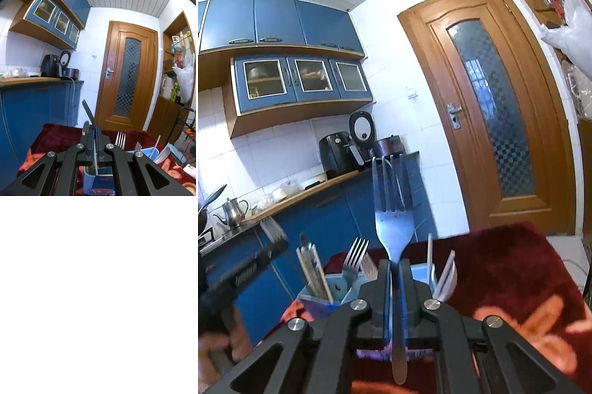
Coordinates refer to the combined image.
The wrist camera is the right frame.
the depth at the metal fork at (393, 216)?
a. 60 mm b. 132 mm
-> b
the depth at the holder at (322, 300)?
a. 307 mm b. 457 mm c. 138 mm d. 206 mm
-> d
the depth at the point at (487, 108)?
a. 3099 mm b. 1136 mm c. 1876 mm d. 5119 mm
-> b
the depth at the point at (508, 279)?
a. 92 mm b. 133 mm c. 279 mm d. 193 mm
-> c
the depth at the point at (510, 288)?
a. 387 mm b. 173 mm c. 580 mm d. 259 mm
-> d
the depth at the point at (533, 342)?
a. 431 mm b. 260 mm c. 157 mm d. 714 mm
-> c
